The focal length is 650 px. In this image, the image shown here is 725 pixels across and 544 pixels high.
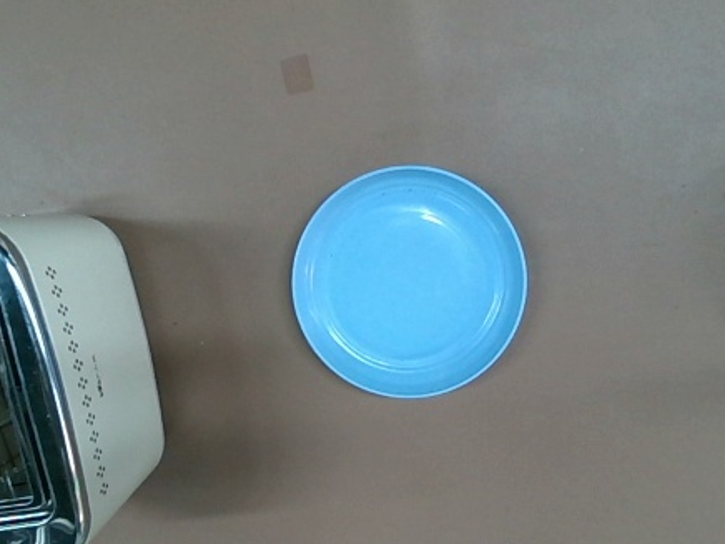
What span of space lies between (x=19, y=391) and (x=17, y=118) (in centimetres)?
27.8

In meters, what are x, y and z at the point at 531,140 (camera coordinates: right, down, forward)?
(0.142, -0.110, 0.560)

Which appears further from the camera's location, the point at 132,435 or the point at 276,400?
the point at 276,400

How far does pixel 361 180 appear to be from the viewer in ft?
1.797

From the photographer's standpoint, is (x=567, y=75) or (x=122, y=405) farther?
(x=567, y=75)

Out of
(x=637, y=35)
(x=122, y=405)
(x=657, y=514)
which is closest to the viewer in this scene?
(x=122, y=405)

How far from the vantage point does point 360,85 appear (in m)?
0.558

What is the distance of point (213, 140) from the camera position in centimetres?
56.5

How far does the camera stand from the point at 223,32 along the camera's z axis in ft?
1.824

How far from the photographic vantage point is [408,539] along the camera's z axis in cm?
59.6

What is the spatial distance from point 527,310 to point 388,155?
0.598 feet

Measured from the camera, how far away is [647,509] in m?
0.588

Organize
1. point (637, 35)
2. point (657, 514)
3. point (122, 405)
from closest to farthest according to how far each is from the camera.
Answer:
point (122, 405)
point (637, 35)
point (657, 514)

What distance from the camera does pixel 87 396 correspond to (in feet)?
1.442

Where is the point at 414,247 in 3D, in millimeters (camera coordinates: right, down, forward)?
(45, -21, 561)

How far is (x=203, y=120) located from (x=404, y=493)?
0.382 meters

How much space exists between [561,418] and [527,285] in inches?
4.97

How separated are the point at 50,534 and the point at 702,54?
24.46 inches

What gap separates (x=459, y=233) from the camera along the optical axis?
1.829 ft

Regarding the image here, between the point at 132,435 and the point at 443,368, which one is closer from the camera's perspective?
the point at 132,435

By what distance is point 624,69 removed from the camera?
0.553 meters

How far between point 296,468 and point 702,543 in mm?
384

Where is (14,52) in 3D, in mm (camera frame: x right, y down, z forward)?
(-303, -191, 561)
